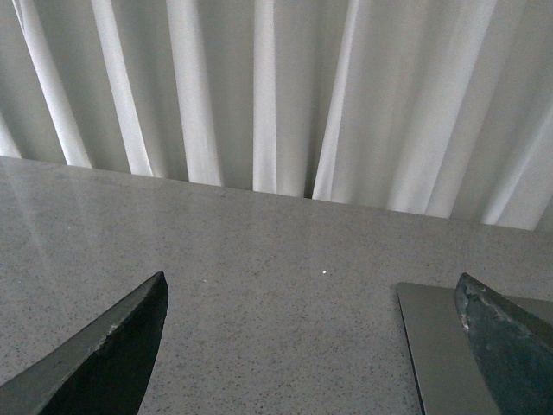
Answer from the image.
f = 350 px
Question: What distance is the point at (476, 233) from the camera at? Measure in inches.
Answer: Roughly 25.3 inches from the viewpoint.

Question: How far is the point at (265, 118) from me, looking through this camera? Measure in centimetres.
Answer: That's 62.7 centimetres.

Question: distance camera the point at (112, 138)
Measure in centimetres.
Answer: Roughly 76.6 centimetres from the viewpoint.

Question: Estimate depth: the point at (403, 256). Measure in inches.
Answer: The camera is 22.6 inches from the point at (403, 256).

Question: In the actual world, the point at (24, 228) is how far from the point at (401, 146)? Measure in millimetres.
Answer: It's about 685 millimetres.

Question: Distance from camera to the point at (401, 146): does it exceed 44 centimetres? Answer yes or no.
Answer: yes

